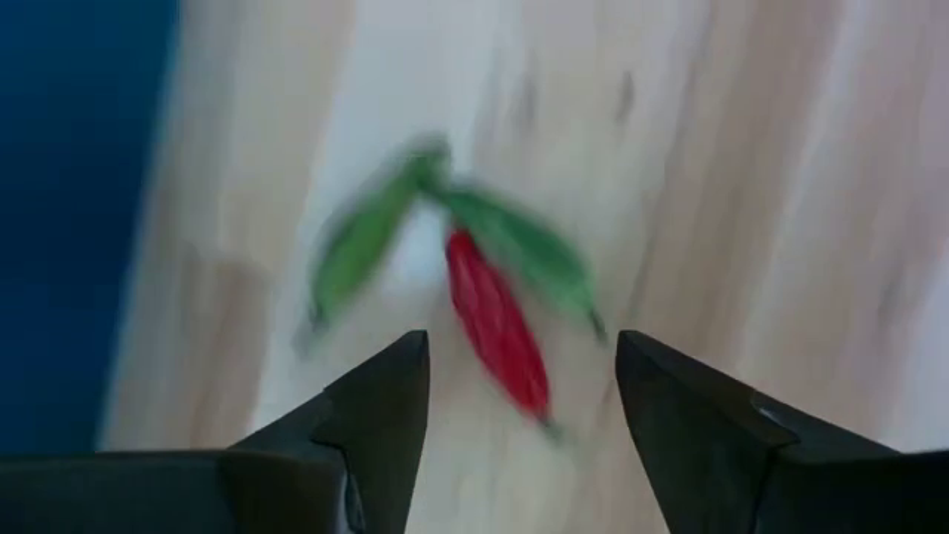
- the small red chili real width: 16 mm
- range to the small red chili: 125 mm
- the small red chili real-world length: 58 mm
